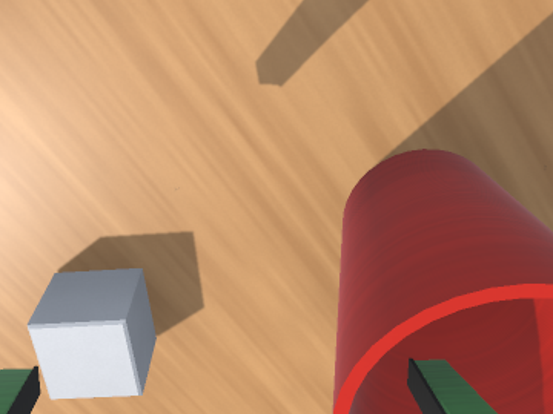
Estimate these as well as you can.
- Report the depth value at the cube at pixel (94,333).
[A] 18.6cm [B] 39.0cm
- [A]
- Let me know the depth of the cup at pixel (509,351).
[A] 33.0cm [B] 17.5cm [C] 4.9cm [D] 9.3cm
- [B]
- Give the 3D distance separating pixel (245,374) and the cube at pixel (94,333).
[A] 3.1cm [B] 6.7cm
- [B]
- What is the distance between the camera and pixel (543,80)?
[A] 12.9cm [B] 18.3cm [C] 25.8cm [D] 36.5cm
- [B]
